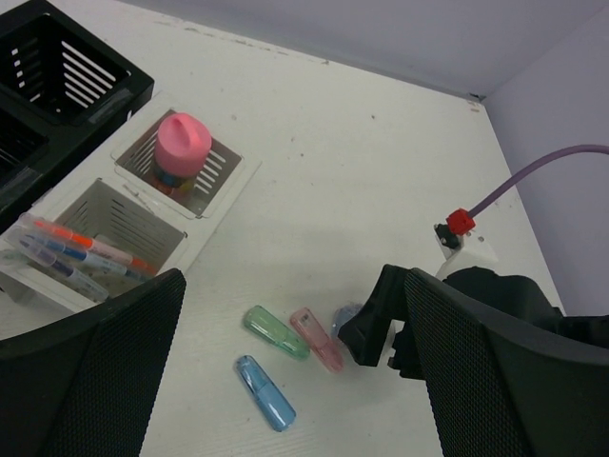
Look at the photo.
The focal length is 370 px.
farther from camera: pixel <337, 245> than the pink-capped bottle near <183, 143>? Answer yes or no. yes
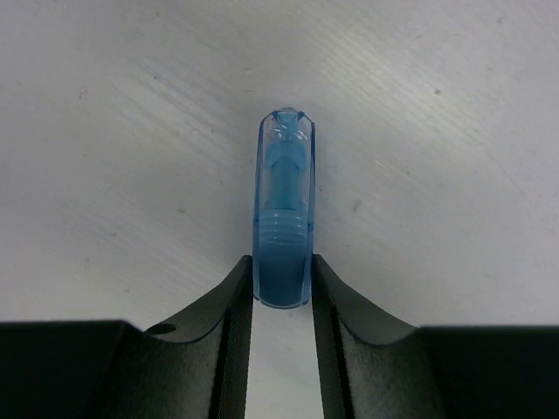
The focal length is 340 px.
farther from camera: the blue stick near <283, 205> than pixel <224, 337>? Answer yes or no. yes
